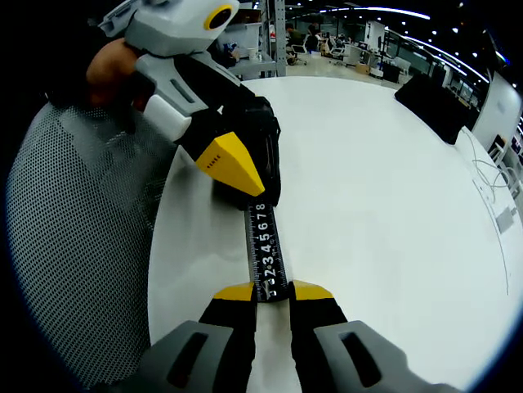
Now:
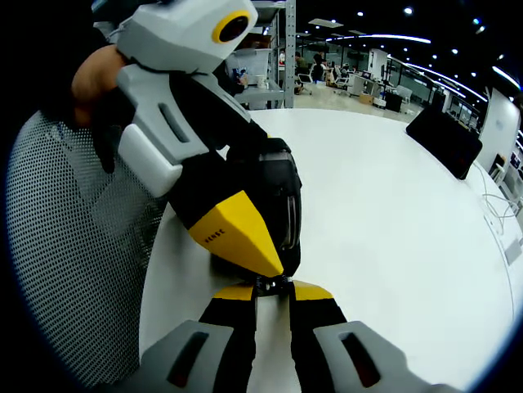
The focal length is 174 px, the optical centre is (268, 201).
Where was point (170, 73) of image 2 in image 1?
[174, 56]
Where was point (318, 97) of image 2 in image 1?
[313, 67]
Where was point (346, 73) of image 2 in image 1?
[341, 43]
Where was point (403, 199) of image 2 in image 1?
[385, 151]
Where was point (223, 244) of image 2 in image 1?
[220, 167]
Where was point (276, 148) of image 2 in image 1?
[259, 104]
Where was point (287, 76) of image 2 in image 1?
[278, 48]
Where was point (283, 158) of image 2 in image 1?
[263, 109]
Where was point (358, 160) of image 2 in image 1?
[343, 118]
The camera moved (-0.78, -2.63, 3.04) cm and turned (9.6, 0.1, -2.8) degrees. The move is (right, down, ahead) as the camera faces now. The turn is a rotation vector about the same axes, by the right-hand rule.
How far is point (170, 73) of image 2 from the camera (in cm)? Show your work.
Same point in image 1: (174, 56)
Lens distortion: too large to triangulate
Depth ≈ 7.5 cm
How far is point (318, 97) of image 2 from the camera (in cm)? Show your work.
Same point in image 1: (313, 67)
Lens distortion: too large to triangulate
Depth ≈ 311.6 cm
